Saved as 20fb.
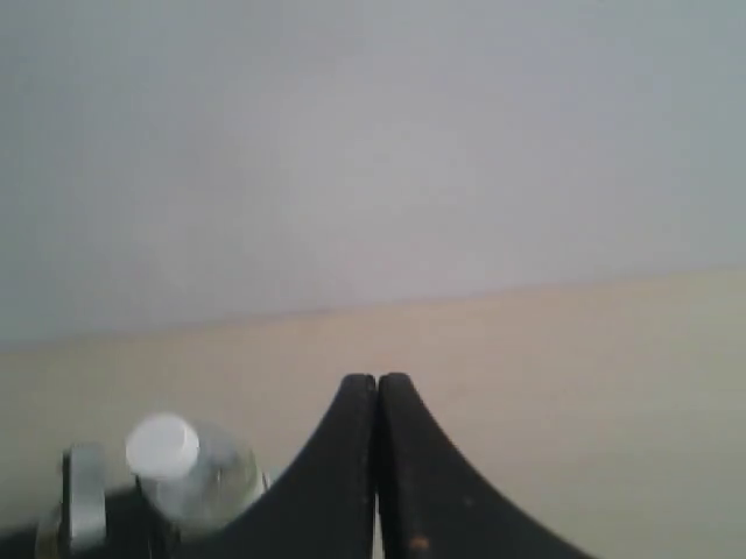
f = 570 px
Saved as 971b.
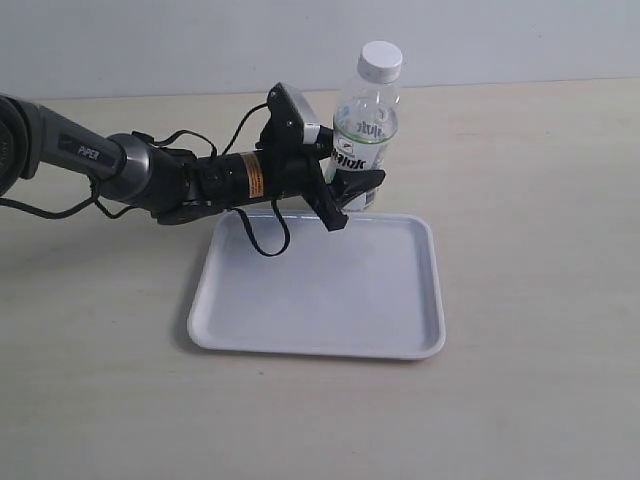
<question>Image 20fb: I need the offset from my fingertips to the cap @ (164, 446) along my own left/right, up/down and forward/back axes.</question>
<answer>left 122 millimetres; down 152 millimetres; forward 183 millimetres</answer>
